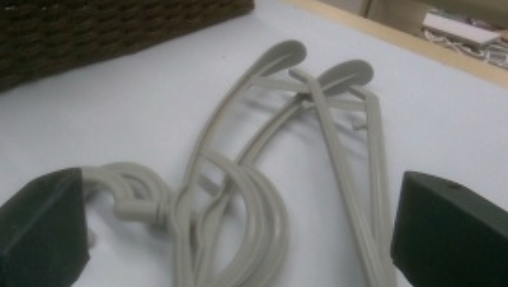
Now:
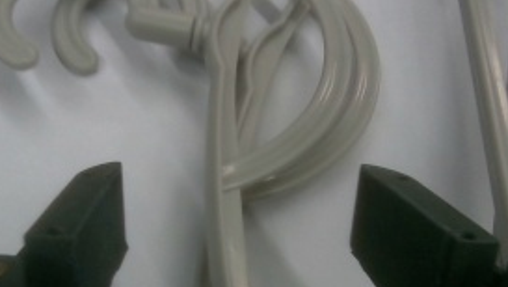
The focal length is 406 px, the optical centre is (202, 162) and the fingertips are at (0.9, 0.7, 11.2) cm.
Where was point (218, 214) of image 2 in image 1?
out of view
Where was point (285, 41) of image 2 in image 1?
[223, 208]
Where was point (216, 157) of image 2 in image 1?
out of view
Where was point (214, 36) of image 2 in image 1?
[172, 212]
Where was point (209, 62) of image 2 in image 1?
[170, 230]
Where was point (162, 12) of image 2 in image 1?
[137, 201]
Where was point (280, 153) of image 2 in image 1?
[225, 283]
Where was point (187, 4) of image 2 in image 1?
[153, 193]
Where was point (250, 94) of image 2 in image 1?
[201, 247]
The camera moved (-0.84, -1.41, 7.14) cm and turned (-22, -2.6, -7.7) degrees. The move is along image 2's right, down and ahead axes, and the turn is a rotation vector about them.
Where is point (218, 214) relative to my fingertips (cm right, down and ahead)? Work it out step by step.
Match in image 1: out of view, so can't triangulate
Estimated depth ≈ 12.0 cm
Right of the camera = (x − centre x) × depth / focal length = (218 − 202) × 12.0 / 406 = 0.5 cm
Down from the camera = (y − centre y) × depth / focal length = (214 − 162) × 12.0 / 406 = 1.5 cm
Offset = (right, down, depth) − fingertips = (0.5, 1.5, 12.0) − (0.9, 0.7, 11.2) = (-0.4, 0.8, 0.8) cm
Would the fingertips close on that exact spot? maybe
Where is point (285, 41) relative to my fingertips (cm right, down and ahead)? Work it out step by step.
Match in image 1: (223, 208)
Lens distortion: small
Corrected for the turn = (223, 208) rotated by (22, 2.6, 7.7) degrees = (247, 53)
Parallax in x = 247 − 285 = -38 px
Pixels from centre = 247 − 202 = 45 px
Depth = (focal length × move right − pixels from centre × move ahead) / parallax = (406 × (-0.84) − 45 × 7.14) / (-38) = (-341.04 − 321.3) / (-38) = -662.34 / (-38) = 17.4 cm
Right of the camera = (x − centre x) × depth / focal length = (285 − 202) × 17.4 / 406 = 3.6 cm
Down from the camera = (y − centre y) × depth / focal length = (41 − 162) × 17.4 / 406 = -5.2 cm
Offset = (right, down, depth) − fingertips = (3.6, -5.2, 17.4) − (0.9, 0.7, 11.2) = (2.7, -5.9, 6.2) cm
Would the fingertips close on that exact spot? no
